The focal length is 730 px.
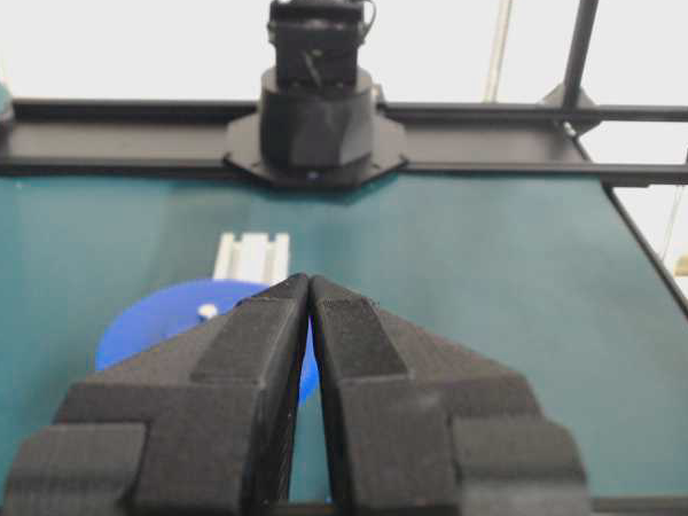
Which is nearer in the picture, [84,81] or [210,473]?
[210,473]

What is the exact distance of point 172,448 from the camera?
83 millimetres

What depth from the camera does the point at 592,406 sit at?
0.539 meters

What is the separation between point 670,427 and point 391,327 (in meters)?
0.474

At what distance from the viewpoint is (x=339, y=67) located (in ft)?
2.533

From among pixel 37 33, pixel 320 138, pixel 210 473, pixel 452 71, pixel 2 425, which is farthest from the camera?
pixel 452 71

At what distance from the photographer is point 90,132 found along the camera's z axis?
92.5 cm

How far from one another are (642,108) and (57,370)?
853 millimetres

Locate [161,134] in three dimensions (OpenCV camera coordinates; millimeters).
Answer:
(-233, -157, 927)

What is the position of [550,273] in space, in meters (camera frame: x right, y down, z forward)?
(0.193, 0.014, 0.686)

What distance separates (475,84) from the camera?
147.6 centimetres

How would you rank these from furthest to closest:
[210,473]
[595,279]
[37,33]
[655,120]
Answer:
[37,33] → [655,120] → [595,279] → [210,473]

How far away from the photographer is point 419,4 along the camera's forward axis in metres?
1.370

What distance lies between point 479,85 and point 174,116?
72.7cm

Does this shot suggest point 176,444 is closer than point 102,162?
Yes

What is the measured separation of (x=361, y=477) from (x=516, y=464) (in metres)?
0.016

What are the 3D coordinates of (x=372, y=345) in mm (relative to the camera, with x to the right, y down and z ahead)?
(4, 13, 112)

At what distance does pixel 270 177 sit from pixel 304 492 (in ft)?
1.355

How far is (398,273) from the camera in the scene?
678 millimetres

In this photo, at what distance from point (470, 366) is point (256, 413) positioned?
3.0 cm

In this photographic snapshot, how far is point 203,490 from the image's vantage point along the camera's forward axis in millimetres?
77

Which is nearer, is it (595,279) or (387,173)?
(595,279)

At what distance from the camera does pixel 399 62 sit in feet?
4.682
